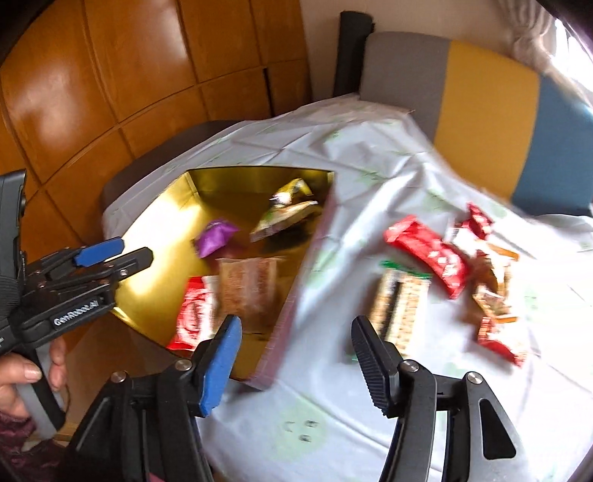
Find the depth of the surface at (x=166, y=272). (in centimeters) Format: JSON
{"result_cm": 29}
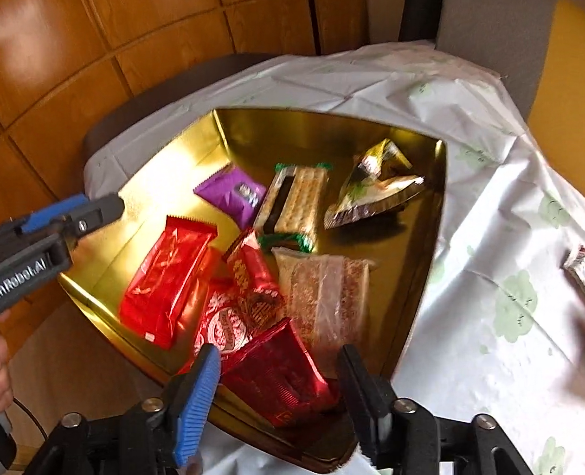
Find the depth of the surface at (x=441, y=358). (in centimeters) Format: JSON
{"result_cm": 16}
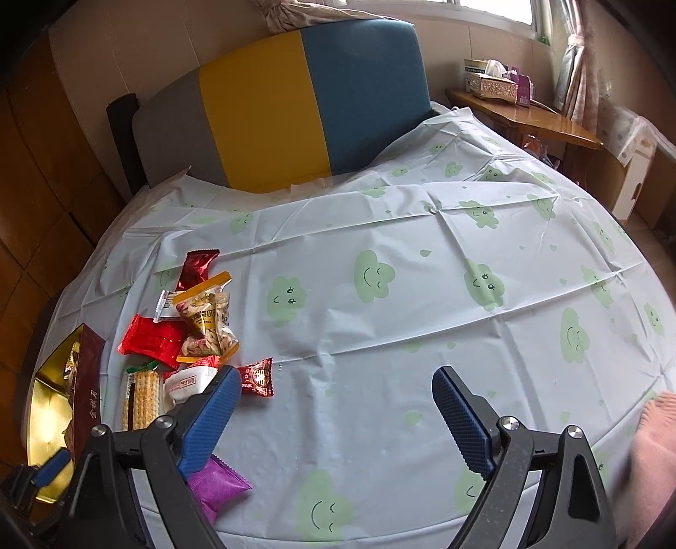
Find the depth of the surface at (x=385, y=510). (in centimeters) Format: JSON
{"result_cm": 14}
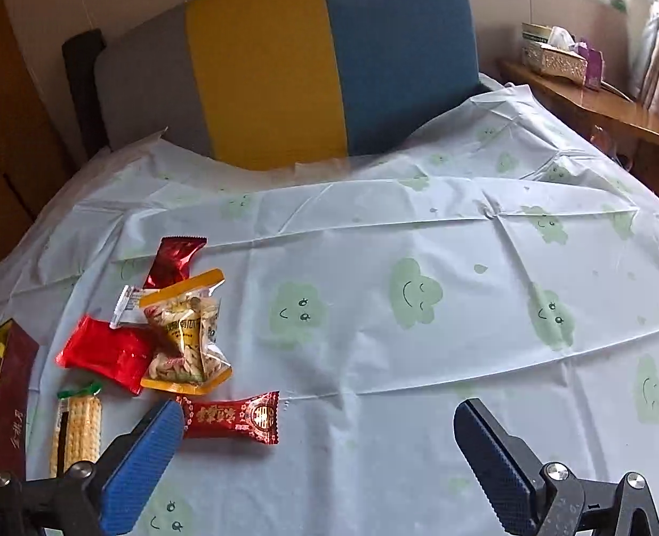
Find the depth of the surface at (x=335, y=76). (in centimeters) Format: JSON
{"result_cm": 73}
